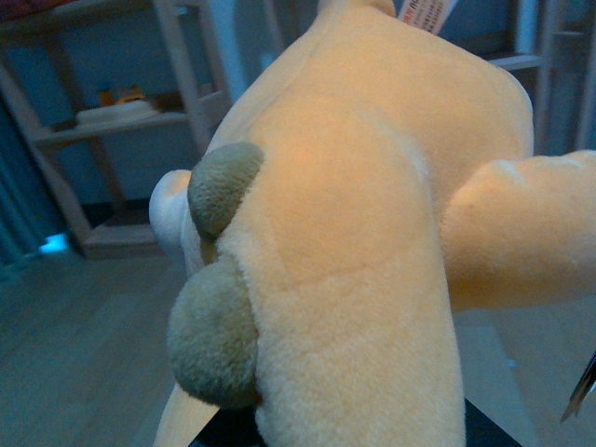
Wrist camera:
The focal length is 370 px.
Query: Of point (467,169) and point (283,154), which lies nearer to the camera?
Result: Point (283,154)
Query: Does point (457,237) fall at a range of less than 8 inches from the camera?
Result: Yes
Query: Using depth, how far is point (254,264) from the plush animal at (372,233)?
Result: 0.9 inches
